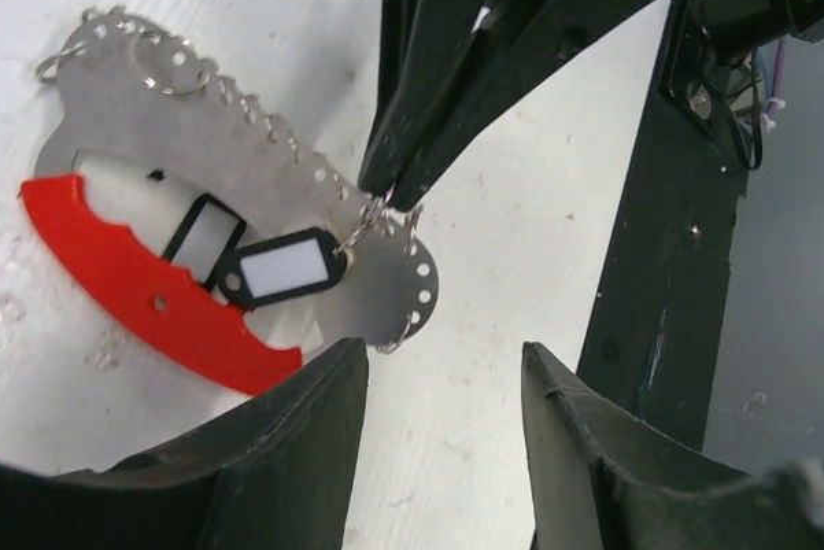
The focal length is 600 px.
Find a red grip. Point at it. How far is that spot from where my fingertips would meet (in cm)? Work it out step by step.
Where the fingertips would meet: at (442, 352), depth ≈ 14.9 cm
Red grip: at (148, 294), depth ≈ 20.3 cm
Forward = object depth - fingertip depth = 20.3 - 14.9 = 5.4 cm
Right of the fingertips ≈ -10.3 cm
Down from the fingertips ≈ -1.4 cm
Straight-line distance = √(forward² + right² + down²) = √(5.4² + (-10.3)² + (-1.4)²) = 11.7 cm
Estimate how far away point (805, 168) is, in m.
0.58
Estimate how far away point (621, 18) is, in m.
0.15
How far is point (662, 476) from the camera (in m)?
0.07
